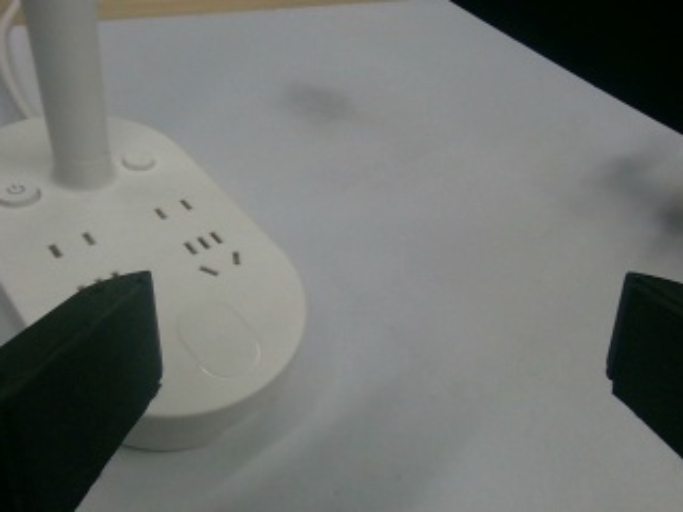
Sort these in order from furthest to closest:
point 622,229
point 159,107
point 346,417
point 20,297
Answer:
point 622,229, point 159,107, point 346,417, point 20,297

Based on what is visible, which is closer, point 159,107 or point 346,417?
point 346,417

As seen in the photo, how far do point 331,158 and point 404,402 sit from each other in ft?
0.579

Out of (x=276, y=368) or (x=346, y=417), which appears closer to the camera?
(x=276, y=368)

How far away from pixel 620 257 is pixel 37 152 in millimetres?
364

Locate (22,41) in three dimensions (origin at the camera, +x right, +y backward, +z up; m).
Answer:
(-0.219, -0.315, 0.147)

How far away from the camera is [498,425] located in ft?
0.704

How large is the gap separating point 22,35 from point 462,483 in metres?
0.391

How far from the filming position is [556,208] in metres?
0.353

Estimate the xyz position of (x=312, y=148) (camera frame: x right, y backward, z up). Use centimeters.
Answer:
(-2.0, -32.2, 7.5)

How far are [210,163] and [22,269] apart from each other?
13.6 centimetres

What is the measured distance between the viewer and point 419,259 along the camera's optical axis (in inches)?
10.87

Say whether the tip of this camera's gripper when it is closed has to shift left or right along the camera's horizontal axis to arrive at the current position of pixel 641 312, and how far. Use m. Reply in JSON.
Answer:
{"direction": "right", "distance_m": 0.043}

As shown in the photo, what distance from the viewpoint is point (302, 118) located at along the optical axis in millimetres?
344

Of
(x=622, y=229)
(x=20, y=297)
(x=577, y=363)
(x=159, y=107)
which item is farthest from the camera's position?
(x=622, y=229)

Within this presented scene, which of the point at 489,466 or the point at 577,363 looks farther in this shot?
the point at 577,363

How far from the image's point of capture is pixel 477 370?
0.233m

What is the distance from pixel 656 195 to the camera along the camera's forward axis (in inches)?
16.25

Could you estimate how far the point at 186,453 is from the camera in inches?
6.78

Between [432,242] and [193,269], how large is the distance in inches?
6.08

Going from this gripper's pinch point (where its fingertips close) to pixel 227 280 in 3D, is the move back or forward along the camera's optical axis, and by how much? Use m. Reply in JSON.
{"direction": "forward", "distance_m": 0.077}

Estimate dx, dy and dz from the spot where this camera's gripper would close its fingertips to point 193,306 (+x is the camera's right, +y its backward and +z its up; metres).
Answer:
(-0.067, -0.064, -0.012)

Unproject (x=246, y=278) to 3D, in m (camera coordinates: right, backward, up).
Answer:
(-0.040, -0.194, -0.009)

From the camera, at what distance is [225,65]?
1.199ft

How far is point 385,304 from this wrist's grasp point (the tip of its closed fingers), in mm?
134

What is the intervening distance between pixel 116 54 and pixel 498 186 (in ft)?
0.983

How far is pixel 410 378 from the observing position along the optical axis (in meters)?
0.219
